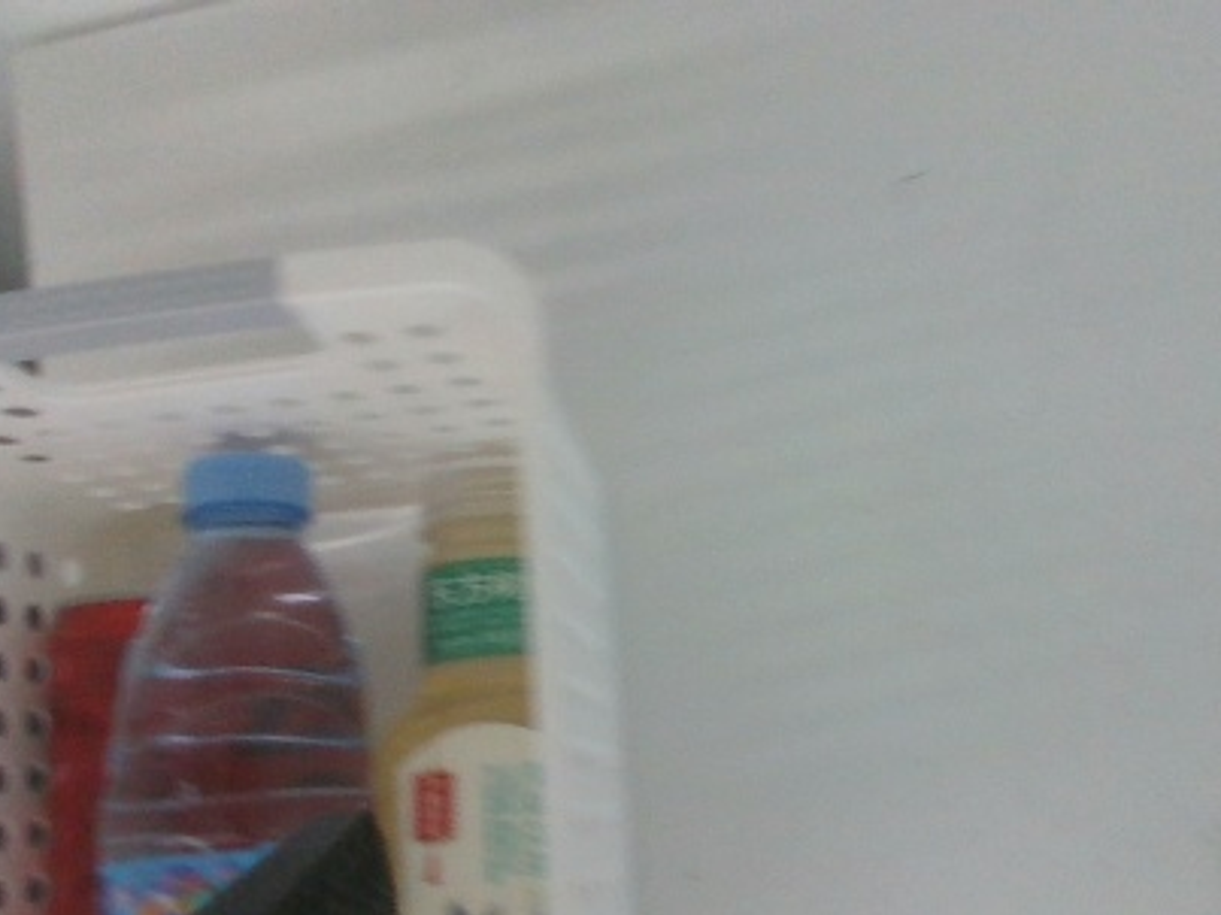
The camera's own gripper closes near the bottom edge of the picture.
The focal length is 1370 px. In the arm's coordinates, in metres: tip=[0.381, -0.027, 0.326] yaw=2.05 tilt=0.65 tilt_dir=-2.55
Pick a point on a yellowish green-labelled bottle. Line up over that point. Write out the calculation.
Yellowish green-labelled bottle: at (480, 819)
Going straight down, the gripper lands at: (912, 897)
Error right in the picture ≈ -0.111 m
Error up in the picture ≈ 0.025 m
Picture right, in the arm's axes = (cos(yaw), sin(yaw)) = (cos(2.05), sin(2.05)) = (-0.461, 0.887)
Picture up, in the arm's axes = (-sin(yaw), cos(yaw)) = (-0.887, -0.461)
Move = error right · picture right + error up · picture up = -0.111 · (-0.461, 0.887) + 0.025 · (-0.887, -0.461) = (0.029, -0.110) m
New position = tip + move = (0.381, -0.027) + (0.029, -0.110) = (0.410, -0.137) m
Length of the move = √(0.029² + (-0.110)²) = 0.114 m
Lined up before the move (within 0.02 m)? 0.114 ≥ 0.02, so no
